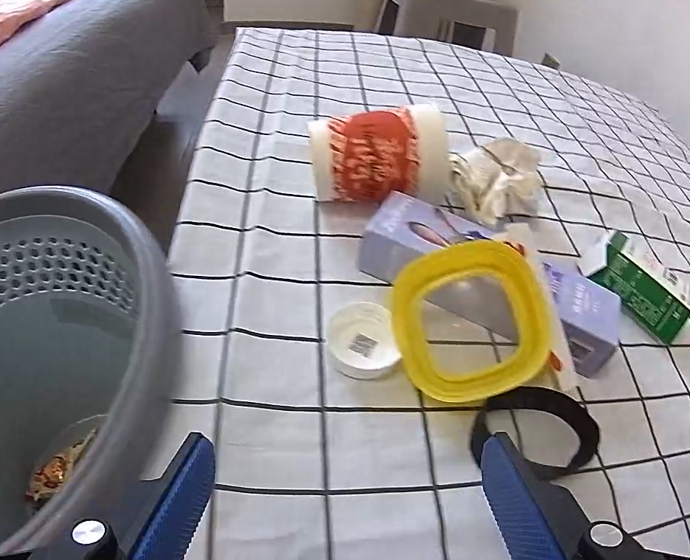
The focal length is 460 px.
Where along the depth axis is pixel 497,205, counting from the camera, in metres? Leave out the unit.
0.28
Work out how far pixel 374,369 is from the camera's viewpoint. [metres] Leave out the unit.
0.21
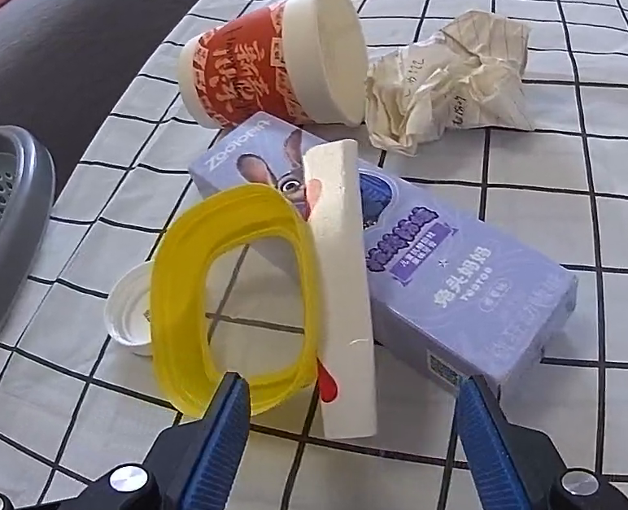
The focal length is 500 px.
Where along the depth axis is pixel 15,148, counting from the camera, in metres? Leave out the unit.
0.29
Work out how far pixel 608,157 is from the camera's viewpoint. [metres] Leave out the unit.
0.19
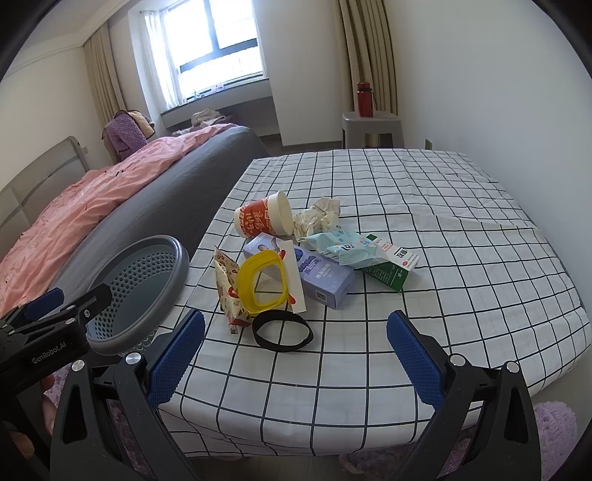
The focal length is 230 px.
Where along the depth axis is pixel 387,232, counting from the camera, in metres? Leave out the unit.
0.34
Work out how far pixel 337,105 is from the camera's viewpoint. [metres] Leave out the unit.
1.67
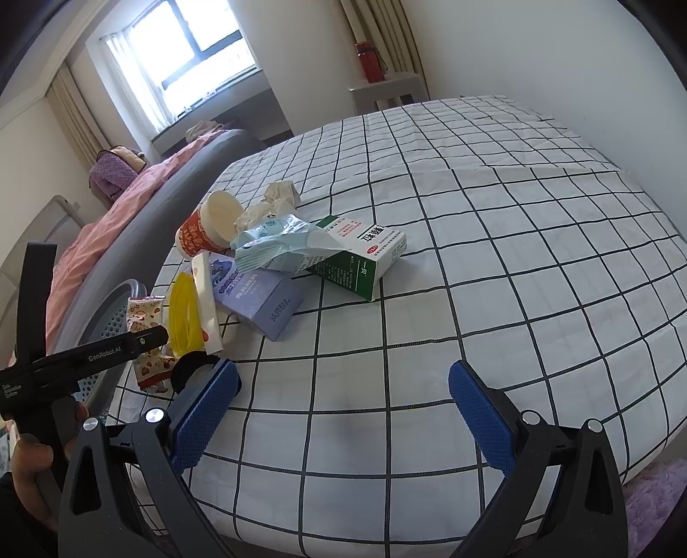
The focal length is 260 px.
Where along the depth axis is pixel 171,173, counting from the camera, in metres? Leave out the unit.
0.75
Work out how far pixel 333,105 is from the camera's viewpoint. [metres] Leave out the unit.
1.61
